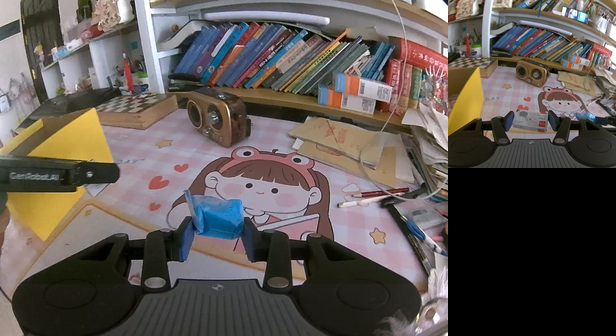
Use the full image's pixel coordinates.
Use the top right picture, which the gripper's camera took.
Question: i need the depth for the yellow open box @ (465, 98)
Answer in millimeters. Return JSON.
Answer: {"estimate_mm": 149}

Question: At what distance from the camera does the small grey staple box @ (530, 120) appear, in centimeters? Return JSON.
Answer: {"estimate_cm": 12.5}

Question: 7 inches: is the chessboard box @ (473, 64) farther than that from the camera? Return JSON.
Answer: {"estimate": true}

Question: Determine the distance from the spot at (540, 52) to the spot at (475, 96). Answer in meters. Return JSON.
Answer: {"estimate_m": 0.466}

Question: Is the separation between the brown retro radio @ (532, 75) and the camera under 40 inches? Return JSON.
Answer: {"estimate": true}

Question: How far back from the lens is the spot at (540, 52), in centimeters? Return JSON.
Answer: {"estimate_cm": 56.7}

